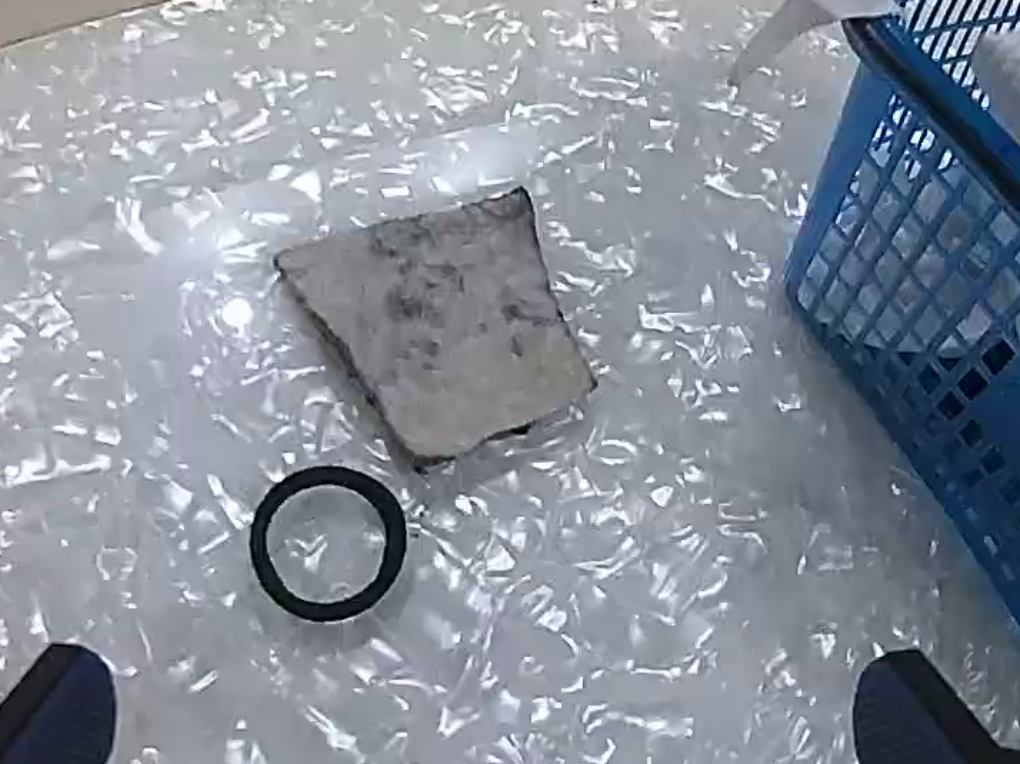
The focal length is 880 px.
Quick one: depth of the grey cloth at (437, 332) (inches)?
That's 11.4 in.
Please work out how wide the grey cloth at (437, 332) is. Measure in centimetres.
Roughly 7.8 cm.
